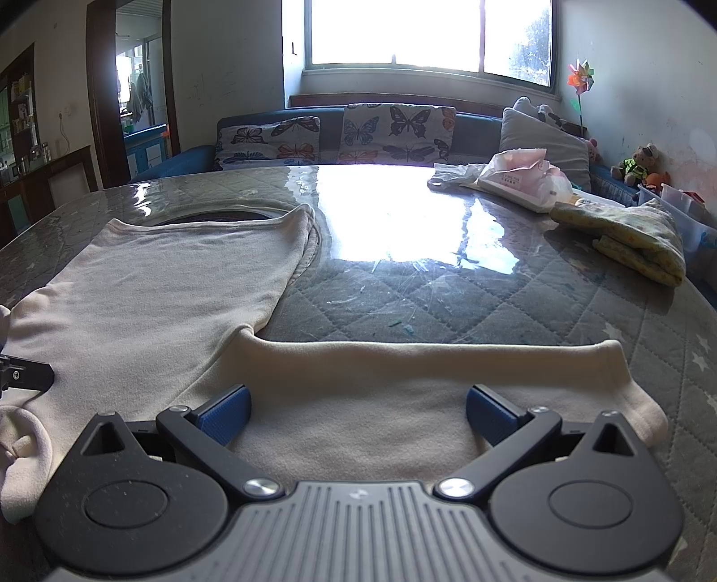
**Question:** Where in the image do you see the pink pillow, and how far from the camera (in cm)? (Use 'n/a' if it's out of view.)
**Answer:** n/a

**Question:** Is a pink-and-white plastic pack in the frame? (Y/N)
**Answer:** Y

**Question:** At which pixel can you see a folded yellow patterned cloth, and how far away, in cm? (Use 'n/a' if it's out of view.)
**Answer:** (628,237), 26 centimetres

